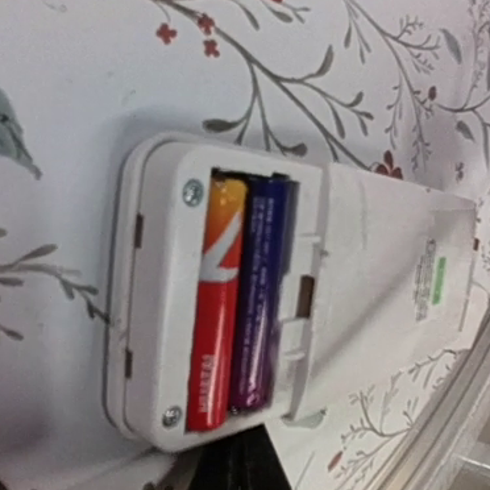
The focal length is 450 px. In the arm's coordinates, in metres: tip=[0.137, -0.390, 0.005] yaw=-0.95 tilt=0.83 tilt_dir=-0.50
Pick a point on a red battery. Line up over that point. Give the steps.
Red battery: at (207, 415)
Spot straight below the gripper: (230, 428)
Error right in the picture ≈ -0.019 m
Error up in the picture ≈ 0.018 m
Picture right, in the arm's axes = (cos(yaw), sin(yaw)) = (cos(-0.95), sin(-0.95)) = (0.582, -0.813)
Picture up, in the arm's axes = (-sin(yaw), cos(yaw)) = (0.813, 0.582)
Move = error right * picture right + error up * picture up = -0.019 * (0.582, -0.813) + 0.018 * (0.813, 0.582) = (0.004, 0.026) m
Target = tip + move = (0.137, -0.390) + (0.004, 0.026) = (0.141, -0.364) m
Length of the move = sqrt(0.004^2 + 0.026^2) = 0.026 m
Lined up already (within 0.02 m)? 0.026 >= 0.02, so no
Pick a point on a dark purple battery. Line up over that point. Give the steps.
Dark purple battery: at (269, 199)
Spot straight below the gripper: (230, 428)
Error right in the picture ≈ -0.003 m
Error up in the picture ≈ 0.054 m
Picture right, in the arm's axes = (cos(yaw), sin(yaw)) = (cos(-0.95), sin(-0.95)) = (0.582, -0.813)
Picture up, in the arm's axes = (-sin(yaw), cos(yaw)) = (0.813, 0.582)
Move = error right * picture right + error up * picture up = -0.003 * (0.582, -0.813) + 0.054 * (0.813, 0.582) = (0.042, 0.034) m
Target = tip + move = (0.137, -0.390) + (0.042, 0.034) = (0.179, -0.356) m
Length of the move = sqrt(0.042^2 + 0.034^2) = 0.054 m
Lined up already (within 0.02 m)? 0.054 >= 0.02, so no
